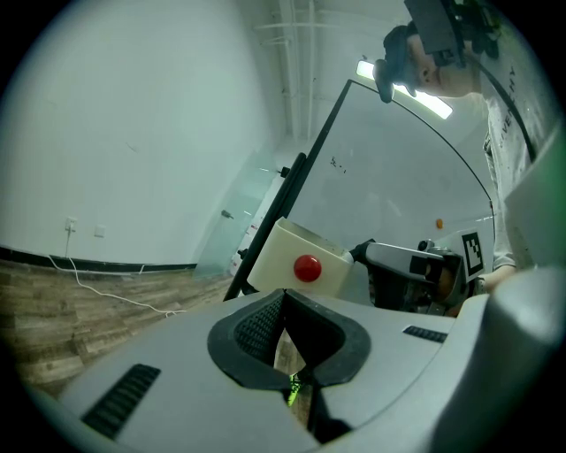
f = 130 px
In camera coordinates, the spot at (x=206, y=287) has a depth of 167 centimetres.
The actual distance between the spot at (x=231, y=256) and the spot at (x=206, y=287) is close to 91 centimetres.
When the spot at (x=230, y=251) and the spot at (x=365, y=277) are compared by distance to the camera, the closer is the spot at (x=365, y=277).
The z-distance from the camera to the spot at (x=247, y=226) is 265 centimetres.
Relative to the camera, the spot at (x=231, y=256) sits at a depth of 253 centimetres.
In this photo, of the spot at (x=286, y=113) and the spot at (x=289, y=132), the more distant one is the spot at (x=289, y=132).
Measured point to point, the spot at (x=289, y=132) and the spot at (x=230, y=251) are 287 centimetres apart.
